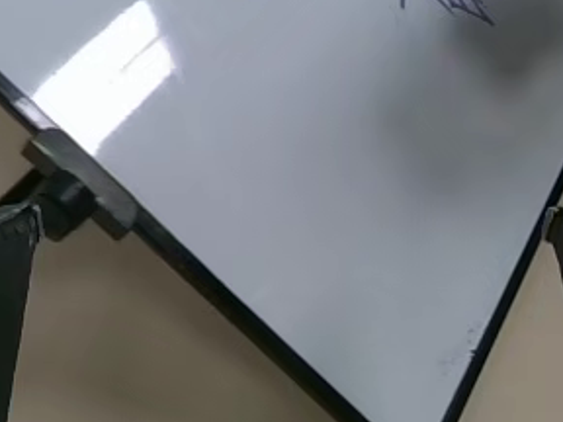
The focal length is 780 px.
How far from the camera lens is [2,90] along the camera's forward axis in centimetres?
18.2

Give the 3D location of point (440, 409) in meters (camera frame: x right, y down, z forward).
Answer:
(0.044, 0.055, 0.219)

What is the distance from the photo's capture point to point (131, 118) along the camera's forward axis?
0.20m

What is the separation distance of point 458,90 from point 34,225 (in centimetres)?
19.3

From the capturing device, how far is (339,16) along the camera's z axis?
0.25m

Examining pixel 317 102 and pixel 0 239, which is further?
pixel 317 102

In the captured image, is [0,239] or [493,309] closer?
[0,239]

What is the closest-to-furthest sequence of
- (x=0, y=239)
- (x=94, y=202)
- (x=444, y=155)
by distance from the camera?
(x=0, y=239) < (x=94, y=202) < (x=444, y=155)

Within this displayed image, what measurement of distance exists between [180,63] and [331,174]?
55 mm

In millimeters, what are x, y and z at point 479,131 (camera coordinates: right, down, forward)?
(67, -27, 263)

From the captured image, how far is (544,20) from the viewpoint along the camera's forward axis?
0.30 m

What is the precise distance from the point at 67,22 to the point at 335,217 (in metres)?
0.09

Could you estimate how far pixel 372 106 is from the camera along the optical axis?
243 millimetres

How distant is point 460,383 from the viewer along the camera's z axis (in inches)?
8.87

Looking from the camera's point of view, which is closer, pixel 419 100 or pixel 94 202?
pixel 94 202

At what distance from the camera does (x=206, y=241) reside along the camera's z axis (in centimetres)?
19.9

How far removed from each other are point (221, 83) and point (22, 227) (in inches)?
5.03

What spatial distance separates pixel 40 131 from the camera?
0.18 meters

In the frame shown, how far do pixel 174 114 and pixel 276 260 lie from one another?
48 mm

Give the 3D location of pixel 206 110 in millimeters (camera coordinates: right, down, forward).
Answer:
(-21, -28, 211)

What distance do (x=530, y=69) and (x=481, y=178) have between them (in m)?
0.06

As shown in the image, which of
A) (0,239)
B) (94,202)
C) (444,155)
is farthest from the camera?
(444,155)

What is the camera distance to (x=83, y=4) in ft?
0.66
